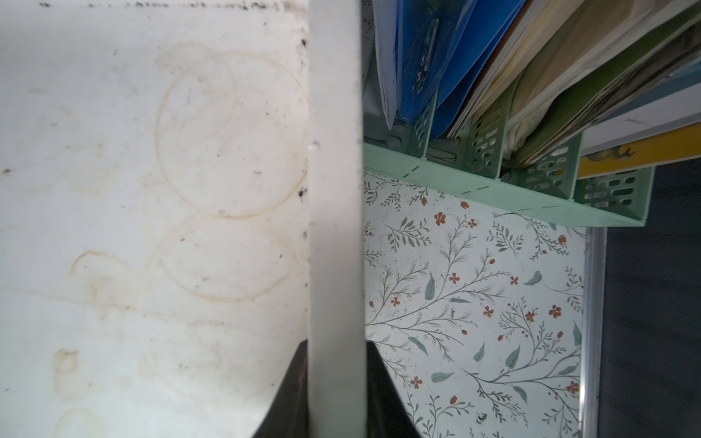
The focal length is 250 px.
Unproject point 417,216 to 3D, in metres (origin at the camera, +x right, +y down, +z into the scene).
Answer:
(0.102, -0.001, 0.343)

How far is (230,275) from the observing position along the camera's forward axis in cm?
10.6

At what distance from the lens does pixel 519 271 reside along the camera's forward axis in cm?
34.5

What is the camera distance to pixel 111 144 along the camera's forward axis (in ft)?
0.364

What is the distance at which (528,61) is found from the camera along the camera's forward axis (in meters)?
0.214

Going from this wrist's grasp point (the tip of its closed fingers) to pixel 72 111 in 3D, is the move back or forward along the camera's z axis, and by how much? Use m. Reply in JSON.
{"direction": "forward", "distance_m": 0.018}

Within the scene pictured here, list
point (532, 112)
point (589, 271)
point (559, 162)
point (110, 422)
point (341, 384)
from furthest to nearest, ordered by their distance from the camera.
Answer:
1. point (589, 271)
2. point (559, 162)
3. point (532, 112)
4. point (110, 422)
5. point (341, 384)

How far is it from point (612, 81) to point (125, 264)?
325mm

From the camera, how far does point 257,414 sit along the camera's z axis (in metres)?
0.103

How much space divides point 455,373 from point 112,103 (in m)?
0.420

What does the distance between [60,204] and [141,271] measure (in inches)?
1.91

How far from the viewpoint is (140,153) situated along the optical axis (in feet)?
0.360

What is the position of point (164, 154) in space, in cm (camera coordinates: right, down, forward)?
(-8.0, -2.6, 10.9)

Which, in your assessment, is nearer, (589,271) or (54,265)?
(54,265)

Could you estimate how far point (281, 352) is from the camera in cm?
10.5

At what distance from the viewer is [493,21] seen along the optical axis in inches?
6.65

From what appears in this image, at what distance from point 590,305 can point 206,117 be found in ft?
1.643

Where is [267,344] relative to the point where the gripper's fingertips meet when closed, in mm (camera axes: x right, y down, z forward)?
(-34, 0, 10)

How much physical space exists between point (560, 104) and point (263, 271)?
308 mm

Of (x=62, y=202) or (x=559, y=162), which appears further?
(x=559, y=162)

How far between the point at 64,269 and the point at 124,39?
102 millimetres

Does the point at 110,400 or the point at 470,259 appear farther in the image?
the point at 470,259

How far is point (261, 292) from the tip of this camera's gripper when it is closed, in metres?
0.043

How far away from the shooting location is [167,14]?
11.4cm

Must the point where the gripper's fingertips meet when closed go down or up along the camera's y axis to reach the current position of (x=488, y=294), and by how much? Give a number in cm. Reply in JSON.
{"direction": "down", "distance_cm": 5.0}

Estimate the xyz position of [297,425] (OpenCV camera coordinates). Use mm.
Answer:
(-12, 51, 64)

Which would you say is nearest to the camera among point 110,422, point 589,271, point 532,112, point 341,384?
point 341,384
